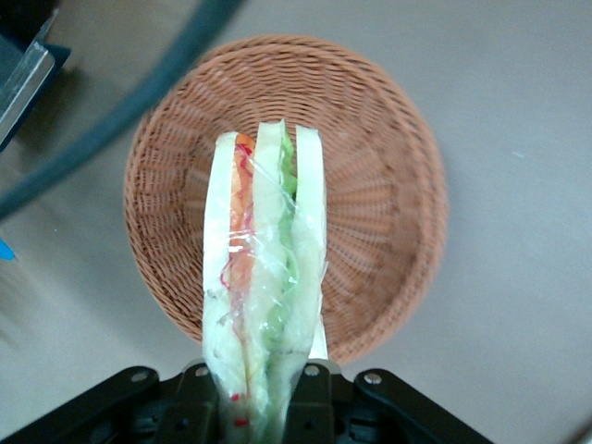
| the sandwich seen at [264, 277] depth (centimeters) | 11.6 |
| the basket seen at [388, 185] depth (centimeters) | 31.8 |
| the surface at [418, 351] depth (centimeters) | 34.7 |
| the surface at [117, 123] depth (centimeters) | 40.0 |
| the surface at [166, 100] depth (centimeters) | 32.0 |
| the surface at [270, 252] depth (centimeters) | 12.0 |
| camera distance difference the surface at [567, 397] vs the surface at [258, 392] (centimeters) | 21.5 |
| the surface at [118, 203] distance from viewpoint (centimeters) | 41.6 |
